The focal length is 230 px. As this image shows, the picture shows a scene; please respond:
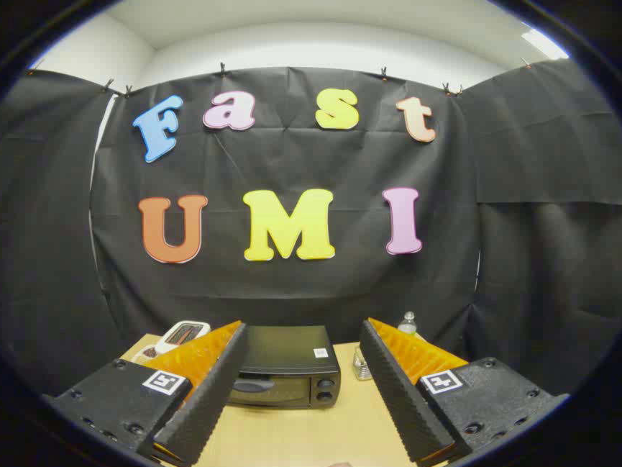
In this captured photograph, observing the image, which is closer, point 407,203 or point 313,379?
point 313,379

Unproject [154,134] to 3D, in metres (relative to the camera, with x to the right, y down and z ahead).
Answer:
(-0.714, -0.525, 0.783)

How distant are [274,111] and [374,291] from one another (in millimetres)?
979

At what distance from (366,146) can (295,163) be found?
1.066 ft

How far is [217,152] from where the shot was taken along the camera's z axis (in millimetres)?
853

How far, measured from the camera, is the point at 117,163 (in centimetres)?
73.7

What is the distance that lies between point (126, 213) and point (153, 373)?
102.6cm

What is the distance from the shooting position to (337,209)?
35.95 inches

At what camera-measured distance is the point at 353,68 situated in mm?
881

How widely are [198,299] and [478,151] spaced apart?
148.3 cm

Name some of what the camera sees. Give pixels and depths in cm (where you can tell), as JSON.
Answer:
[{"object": "black toaster oven", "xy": [288, 367], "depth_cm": 41.9}, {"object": "clear bottle", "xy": [408, 323]}, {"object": "white toaster", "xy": [180, 335], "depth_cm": 54.3}, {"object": "wooden table", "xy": [301, 439]}]

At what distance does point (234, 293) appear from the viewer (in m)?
0.84

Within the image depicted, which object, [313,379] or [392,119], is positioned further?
[392,119]

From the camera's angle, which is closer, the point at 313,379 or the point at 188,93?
the point at 313,379

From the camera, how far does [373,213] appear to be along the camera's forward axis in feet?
3.00

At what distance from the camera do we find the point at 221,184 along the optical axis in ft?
2.82

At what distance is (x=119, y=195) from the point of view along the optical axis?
0.75 m

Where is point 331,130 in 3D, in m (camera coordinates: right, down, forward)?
(0.091, -0.509, 0.907)
